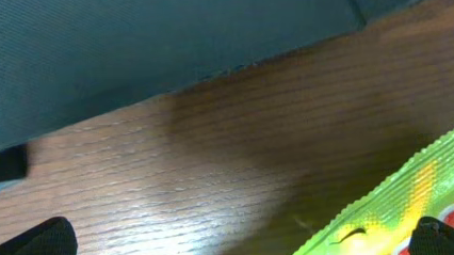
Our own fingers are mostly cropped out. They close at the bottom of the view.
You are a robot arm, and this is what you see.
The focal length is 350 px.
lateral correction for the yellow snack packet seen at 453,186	right
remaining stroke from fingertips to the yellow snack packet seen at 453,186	39 millimetres
